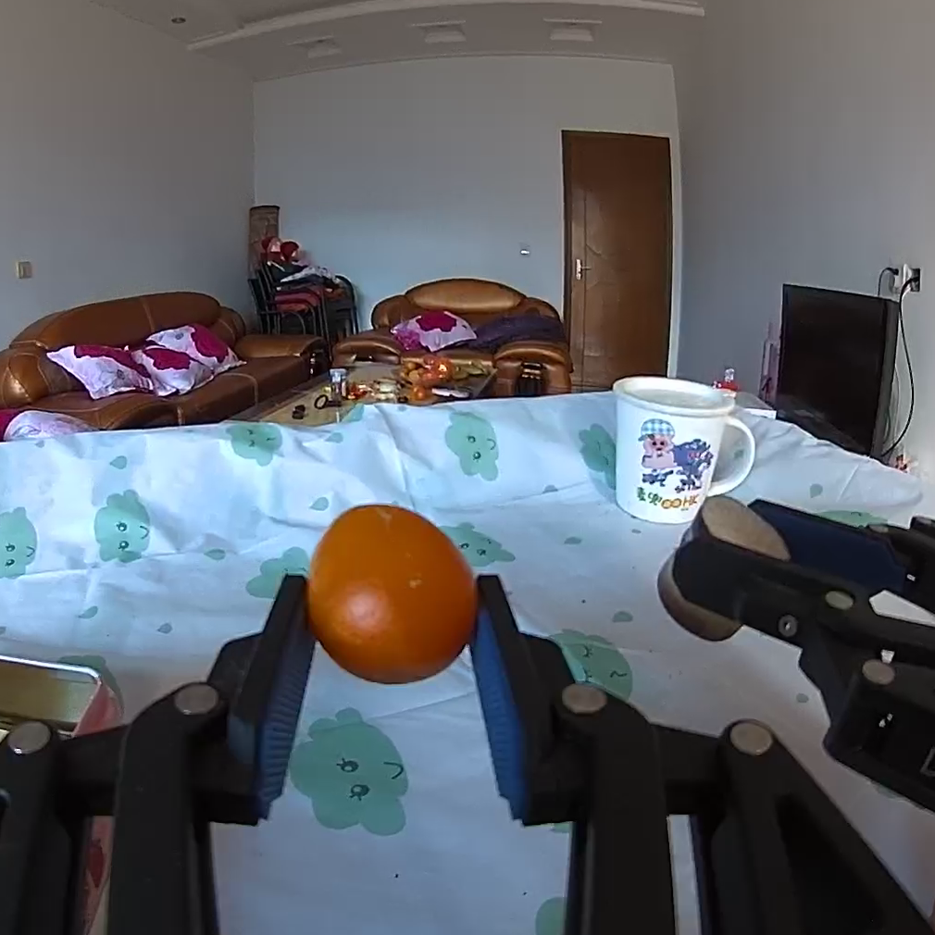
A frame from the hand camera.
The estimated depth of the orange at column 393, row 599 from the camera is 10.0 centimetres.
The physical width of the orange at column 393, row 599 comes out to 3.3 centimetres.
